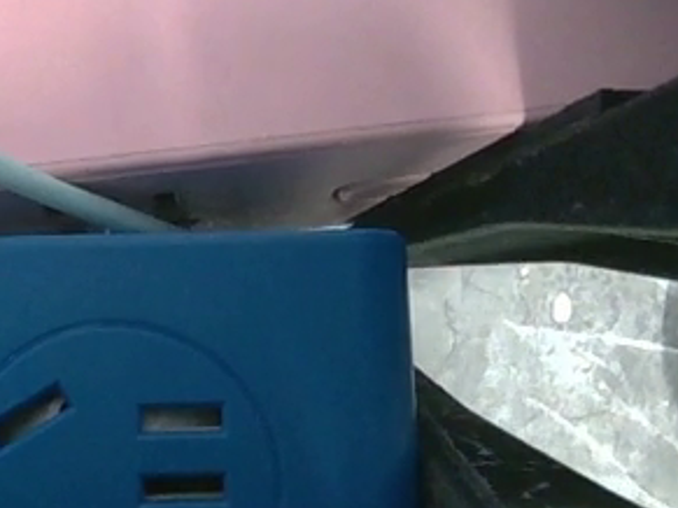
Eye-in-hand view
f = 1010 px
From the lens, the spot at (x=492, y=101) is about 108 millimeters away.
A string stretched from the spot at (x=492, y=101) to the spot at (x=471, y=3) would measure 11 millimeters.
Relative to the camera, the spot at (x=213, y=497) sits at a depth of 93 millimeters.
